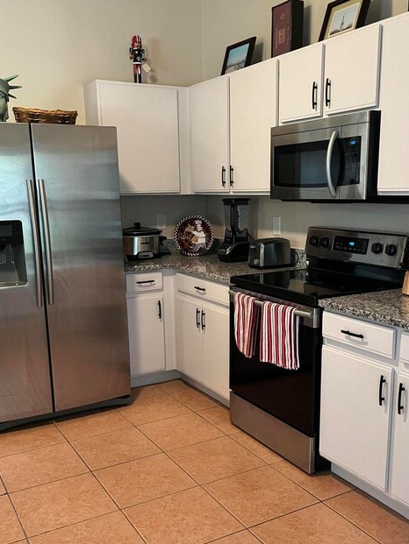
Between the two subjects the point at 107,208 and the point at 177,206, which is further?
the point at 177,206

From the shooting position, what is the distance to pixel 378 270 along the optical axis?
116 inches

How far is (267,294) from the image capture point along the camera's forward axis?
114 inches

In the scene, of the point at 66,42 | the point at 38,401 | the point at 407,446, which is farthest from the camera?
the point at 66,42

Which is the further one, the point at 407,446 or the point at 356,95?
the point at 356,95

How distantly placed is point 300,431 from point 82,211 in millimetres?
1783

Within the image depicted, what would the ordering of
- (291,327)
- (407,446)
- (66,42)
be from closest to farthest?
(407,446), (291,327), (66,42)

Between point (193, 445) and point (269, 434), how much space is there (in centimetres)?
44

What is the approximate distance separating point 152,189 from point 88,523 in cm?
244

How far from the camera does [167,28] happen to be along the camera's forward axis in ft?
14.6

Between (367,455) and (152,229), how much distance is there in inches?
91.8

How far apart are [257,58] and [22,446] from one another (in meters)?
2.97

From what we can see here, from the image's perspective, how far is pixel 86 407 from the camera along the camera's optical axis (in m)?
3.64

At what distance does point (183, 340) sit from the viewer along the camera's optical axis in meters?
3.96

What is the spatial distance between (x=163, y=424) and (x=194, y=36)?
3.05 metres

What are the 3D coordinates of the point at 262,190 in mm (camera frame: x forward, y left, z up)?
(3501, -359, 499)

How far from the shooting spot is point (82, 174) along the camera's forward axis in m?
3.36

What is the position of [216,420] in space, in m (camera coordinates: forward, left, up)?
(3.44, -0.07, -0.93)

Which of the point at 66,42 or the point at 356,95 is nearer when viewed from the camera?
the point at 356,95

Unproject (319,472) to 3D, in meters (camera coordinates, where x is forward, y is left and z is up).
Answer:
(2.73, -0.57, -1.00)

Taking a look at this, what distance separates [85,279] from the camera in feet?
11.3

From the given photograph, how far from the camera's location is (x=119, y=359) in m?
3.65

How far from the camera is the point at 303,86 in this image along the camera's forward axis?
10.1 ft
